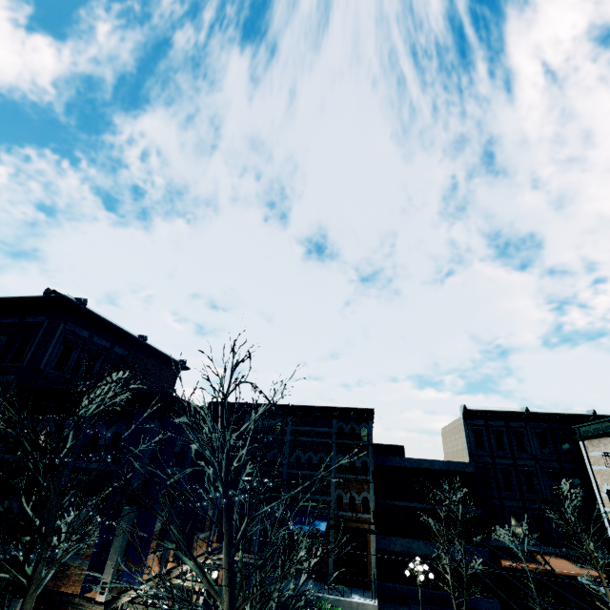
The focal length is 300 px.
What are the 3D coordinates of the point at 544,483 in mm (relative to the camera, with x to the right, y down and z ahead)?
(19329, 14410, 24594)

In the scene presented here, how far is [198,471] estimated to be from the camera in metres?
13.7

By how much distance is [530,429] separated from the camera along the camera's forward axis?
26.3 m

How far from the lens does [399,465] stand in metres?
25.9

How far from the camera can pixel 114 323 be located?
58.3 ft

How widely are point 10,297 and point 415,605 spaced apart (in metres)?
30.8

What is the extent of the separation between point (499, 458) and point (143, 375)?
29165 millimetres

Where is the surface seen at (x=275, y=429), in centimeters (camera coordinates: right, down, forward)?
(-259, 1110, 2722)

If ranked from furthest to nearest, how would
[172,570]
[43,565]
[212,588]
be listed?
1. [172,570]
2. [43,565]
3. [212,588]

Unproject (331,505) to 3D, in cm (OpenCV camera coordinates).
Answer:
(202, 1544, 2347)

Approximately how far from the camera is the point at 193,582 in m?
12.3

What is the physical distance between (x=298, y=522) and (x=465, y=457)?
1806cm

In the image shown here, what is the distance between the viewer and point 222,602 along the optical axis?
5.69 m

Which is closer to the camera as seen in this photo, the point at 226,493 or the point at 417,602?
the point at 226,493

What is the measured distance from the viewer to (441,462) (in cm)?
2542

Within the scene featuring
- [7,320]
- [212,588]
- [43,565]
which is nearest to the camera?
[212,588]

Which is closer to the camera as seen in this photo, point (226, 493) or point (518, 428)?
point (226, 493)

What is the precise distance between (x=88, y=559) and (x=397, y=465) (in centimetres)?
2244

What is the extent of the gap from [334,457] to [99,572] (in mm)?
18366

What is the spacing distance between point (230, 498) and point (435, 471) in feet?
81.0

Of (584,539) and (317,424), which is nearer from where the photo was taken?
(584,539)

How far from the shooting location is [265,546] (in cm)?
2116

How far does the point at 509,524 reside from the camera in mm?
23812
